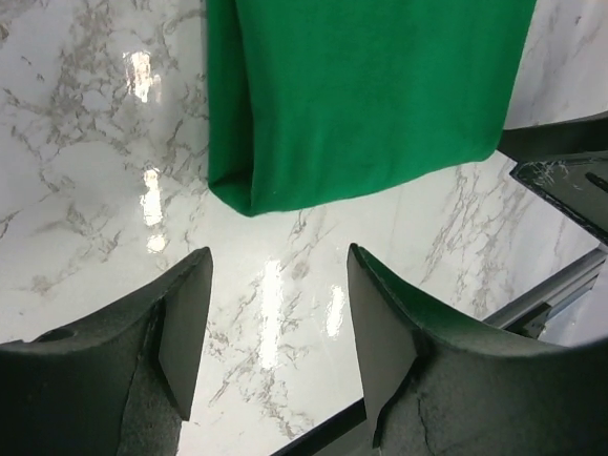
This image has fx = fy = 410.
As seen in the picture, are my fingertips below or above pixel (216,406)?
Above.

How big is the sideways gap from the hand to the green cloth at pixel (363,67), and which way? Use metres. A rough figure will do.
0.04 m right.

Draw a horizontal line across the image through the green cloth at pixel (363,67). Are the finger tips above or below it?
Below.

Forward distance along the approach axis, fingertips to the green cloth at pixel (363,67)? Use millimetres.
83 mm.

